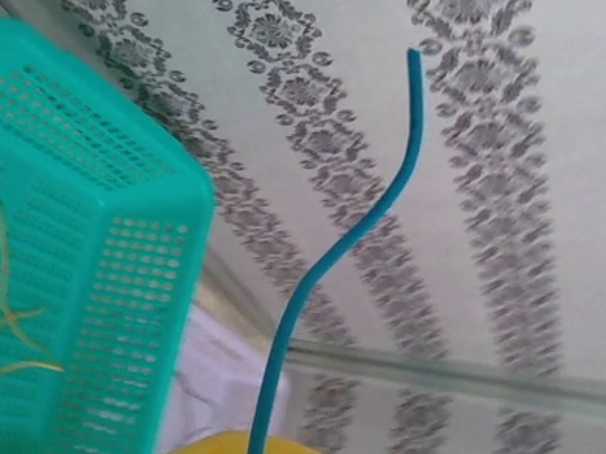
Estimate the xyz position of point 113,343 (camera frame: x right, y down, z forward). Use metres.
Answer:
(-0.164, 0.101, 0.513)

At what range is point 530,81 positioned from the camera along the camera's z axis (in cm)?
42.0

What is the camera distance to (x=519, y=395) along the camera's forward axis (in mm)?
809

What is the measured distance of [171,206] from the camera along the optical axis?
543 millimetres

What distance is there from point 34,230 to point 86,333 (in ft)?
0.34

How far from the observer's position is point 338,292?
2.539 ft

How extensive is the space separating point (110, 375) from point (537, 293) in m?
0.43

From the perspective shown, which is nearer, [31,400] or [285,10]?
[285,10]

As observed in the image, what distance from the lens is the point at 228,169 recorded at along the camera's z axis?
60.8 cm

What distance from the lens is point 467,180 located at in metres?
0.52

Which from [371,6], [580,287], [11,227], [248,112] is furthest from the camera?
[580,287]

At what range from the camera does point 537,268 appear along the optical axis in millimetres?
604

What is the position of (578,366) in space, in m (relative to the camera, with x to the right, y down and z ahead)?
(0.328, 0.167, 0.754)

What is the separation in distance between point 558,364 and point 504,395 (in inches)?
3.48

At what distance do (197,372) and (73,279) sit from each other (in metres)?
0.23

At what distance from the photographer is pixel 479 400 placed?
32.82 inches

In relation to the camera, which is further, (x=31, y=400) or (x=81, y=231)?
(x=81, y=231)

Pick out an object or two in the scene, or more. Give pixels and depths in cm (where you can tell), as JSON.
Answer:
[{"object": "teal basket", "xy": [140, 284], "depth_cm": 52.7}, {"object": "blue cable", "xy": [329, 256]}]
